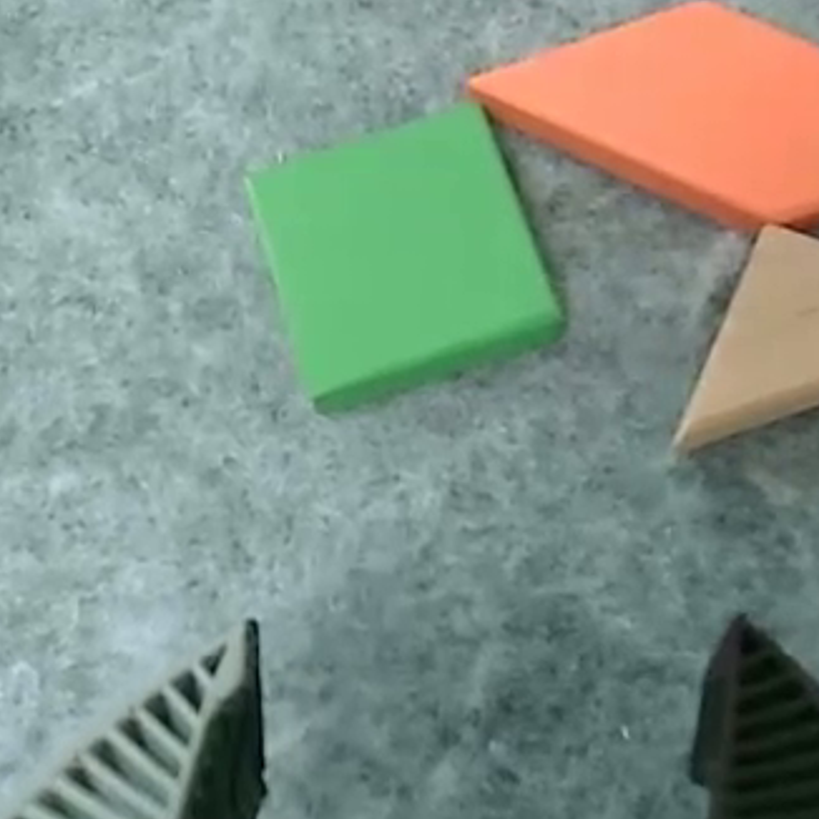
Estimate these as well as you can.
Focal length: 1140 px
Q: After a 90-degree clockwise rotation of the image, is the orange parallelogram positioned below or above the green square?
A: Below
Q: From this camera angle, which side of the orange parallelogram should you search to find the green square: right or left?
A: Left
